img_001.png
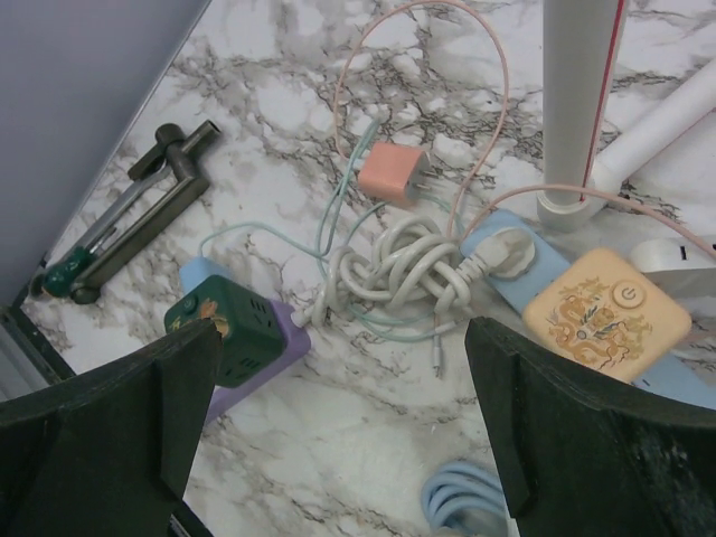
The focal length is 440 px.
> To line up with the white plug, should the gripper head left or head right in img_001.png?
right
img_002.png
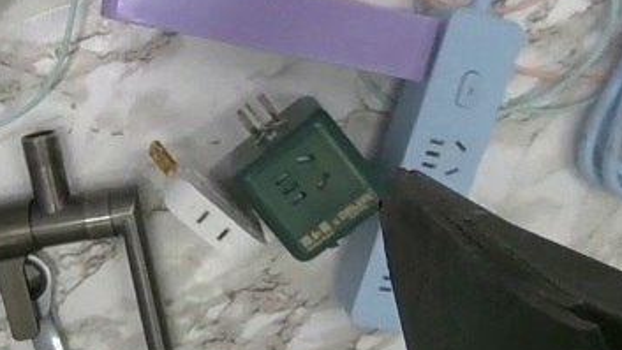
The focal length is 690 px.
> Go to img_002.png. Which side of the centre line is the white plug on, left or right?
left
